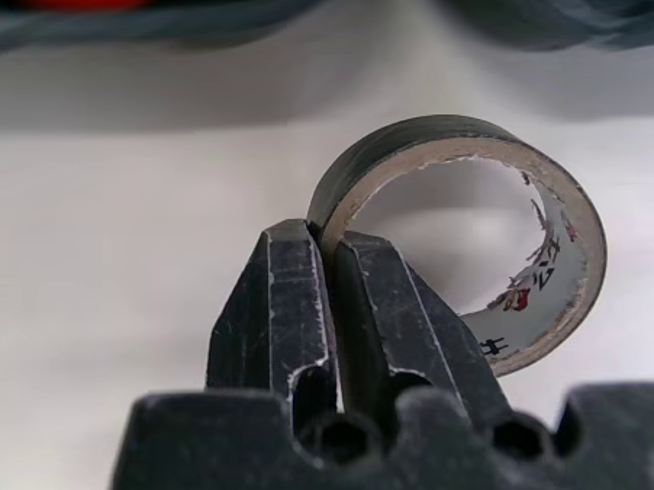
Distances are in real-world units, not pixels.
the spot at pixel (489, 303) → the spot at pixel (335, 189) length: 4.8 centimeters
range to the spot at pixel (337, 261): 9.4 centimeters
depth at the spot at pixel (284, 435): 5.4 centimeters
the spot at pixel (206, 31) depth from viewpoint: 9.2 centimeters
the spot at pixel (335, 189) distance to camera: 10.4 centimeters
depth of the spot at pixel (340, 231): 9.5 centimeters
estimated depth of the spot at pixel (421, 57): 12.7 centimeters
